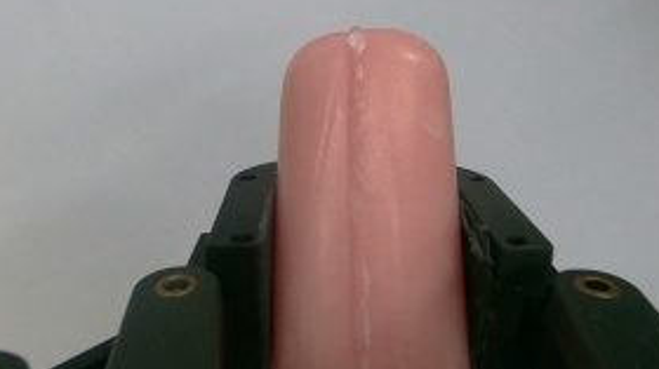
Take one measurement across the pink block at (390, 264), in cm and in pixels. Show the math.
True span: about 3.1 cm
Opposite edges: (276, 264), (460, 264)
Span in pixels = 460 - 276 = 184 px
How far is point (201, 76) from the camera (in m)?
0.223
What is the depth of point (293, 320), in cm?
8.3
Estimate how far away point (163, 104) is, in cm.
21.5
